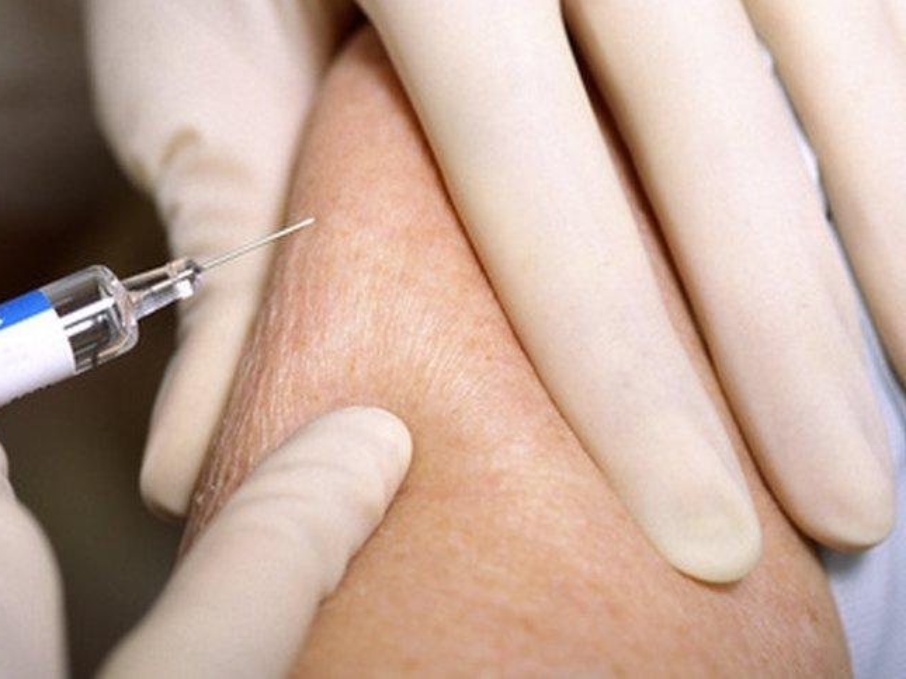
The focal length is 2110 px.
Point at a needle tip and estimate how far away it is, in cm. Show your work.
Pixel: (257, 243)
Endpoints: (201, 268), (315, 219)
Span in pixels = sqrt((315 - 201)^2 + (268 - 219)^2) = 124 px
Actual span: about 1.7 cm
Depth = focal length * actual span / span in pixels = 2110 * 1.7 / 124 = 28.9 cm
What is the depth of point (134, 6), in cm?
34.5
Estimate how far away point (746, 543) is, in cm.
25.2
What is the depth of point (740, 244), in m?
0.276
